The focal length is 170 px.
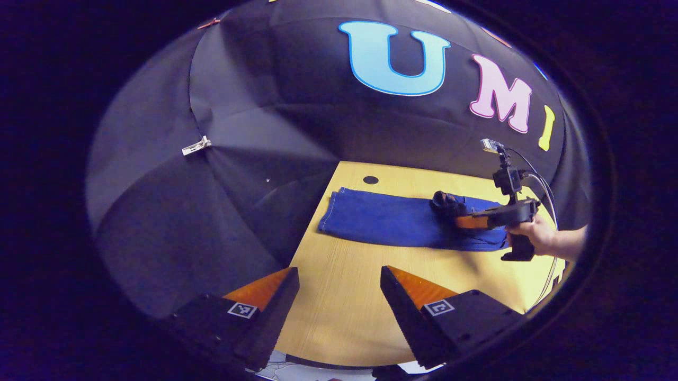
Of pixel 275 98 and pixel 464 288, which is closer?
pixel 464 288

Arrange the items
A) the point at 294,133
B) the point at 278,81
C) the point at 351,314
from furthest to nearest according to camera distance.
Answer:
the point at 294,133
the point at 278,81
the point at 351,314

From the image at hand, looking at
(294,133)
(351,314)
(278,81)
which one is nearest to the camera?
(351,314)

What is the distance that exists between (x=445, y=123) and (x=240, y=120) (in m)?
0.678

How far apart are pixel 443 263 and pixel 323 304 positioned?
26.3cm

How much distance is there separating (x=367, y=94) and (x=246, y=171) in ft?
1.605

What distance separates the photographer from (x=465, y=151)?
0.494 m

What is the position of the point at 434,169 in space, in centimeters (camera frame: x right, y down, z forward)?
(38.5, -10.9, 59.4)

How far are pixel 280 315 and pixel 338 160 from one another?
63.9cm

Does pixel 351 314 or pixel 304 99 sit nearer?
pixel 351 314

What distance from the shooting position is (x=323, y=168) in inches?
26.54

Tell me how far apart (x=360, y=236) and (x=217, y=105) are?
24.74 inches

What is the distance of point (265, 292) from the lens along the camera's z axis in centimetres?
9.2

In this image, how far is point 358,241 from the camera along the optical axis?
0.358m

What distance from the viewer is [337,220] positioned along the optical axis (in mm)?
401

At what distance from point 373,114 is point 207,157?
0.559 meters

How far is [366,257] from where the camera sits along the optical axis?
12.67 inches

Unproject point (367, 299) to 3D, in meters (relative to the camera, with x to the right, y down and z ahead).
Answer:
(0.052, 0.213, 0.242)

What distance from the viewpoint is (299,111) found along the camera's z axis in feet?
1.597

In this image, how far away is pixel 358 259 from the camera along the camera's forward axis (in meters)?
0.319

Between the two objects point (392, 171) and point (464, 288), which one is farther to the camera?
point (392, 171)

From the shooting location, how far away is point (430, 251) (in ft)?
1.041

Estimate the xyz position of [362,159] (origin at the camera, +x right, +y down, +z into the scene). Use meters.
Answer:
(0.094, -0.150, 0.638)
